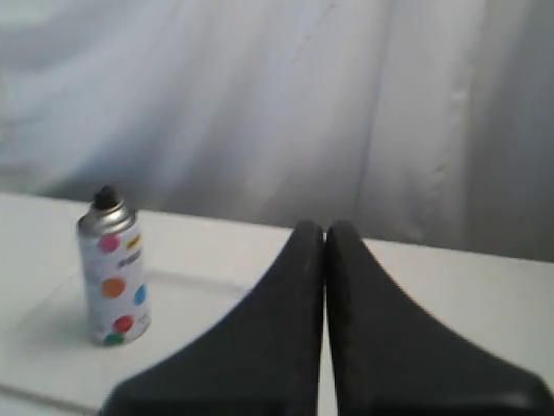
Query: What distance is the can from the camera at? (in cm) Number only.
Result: 49
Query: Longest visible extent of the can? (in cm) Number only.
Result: 17
